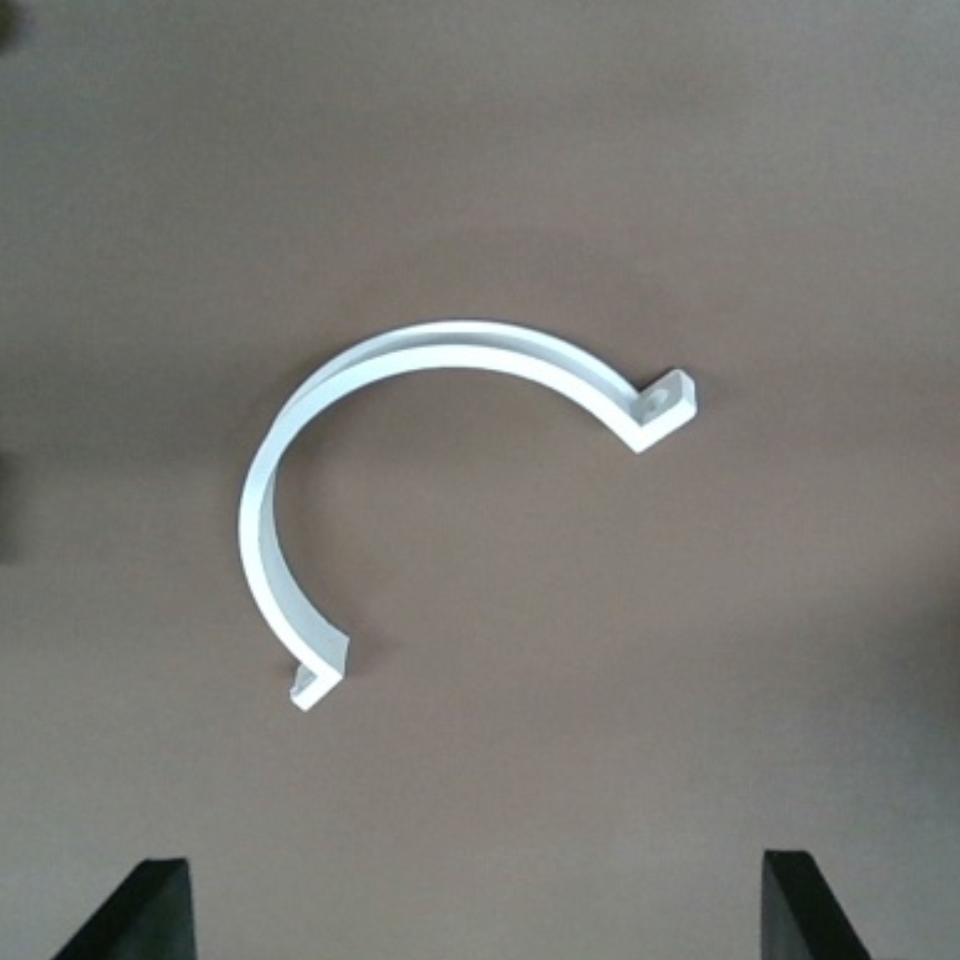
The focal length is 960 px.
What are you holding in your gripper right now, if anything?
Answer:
Nothing
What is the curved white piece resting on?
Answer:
A plain brownish-grey surface
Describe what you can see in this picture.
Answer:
A white C-shaped bracket with a small tab at each end lies on a plain brownish-grey surface, with two dark gripper fingertips showing at the bottom edge.
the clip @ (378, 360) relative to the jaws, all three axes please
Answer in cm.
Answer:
Left: 4.3 centimeters, then up: 9.7 centimeters, then forward: 15.6 centimeters
